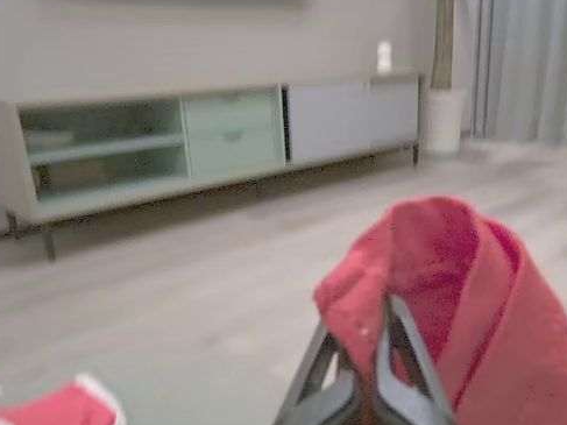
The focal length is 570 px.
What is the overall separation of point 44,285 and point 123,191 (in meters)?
0.449

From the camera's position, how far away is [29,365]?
50.60 inches

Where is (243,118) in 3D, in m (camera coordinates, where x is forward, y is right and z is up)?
(2.278, -0.145, 0.355)

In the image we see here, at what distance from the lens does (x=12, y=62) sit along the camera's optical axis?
2.081 metres

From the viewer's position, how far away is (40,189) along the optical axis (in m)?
2.059

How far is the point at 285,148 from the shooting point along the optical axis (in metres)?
2.435

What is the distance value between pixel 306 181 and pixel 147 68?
89.0cm

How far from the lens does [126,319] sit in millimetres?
1479

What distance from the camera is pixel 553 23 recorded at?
132.46 inches

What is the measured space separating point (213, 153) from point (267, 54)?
0.736m

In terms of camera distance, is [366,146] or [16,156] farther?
[366,146]

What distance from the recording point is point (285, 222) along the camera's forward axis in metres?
2.174

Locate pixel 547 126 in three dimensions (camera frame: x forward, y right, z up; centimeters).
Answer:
(348.7, 165.2, 54.6)

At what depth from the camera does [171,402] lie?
1.516 feet

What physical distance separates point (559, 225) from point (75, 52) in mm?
1829

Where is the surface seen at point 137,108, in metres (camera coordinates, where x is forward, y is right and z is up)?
(2.267, -0.531, 0.378)

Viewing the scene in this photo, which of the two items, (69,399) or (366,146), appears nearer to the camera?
(69,399)

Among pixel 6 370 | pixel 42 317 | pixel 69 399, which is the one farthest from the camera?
pixel 42 317

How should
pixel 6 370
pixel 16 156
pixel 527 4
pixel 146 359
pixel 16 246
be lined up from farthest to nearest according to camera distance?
pixel 527 4
pixel 16 246
pixel 16 156
pixel 6 370
pixel 146 359

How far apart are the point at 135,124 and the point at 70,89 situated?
24.4cm

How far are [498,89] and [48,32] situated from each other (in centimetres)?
268.4

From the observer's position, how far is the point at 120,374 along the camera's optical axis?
0.516 meters

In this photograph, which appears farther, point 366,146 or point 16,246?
point 366,146
